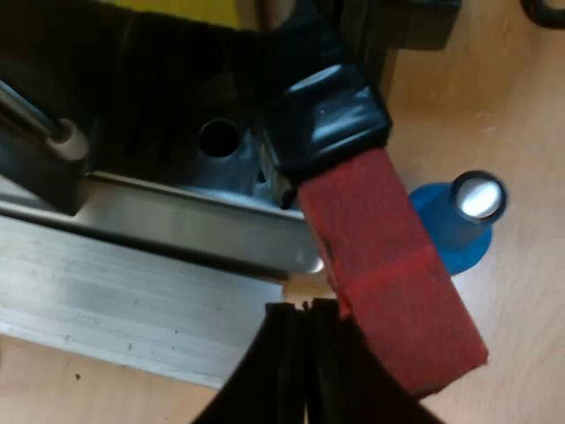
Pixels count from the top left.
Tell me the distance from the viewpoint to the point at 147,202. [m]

0.243 meters

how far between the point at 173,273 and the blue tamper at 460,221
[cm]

12.8 centimeters

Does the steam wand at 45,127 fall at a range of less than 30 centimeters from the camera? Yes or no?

yes

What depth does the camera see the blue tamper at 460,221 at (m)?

0.231 meters

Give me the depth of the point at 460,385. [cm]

27.5 centimeters

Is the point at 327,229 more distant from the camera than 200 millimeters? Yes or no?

no

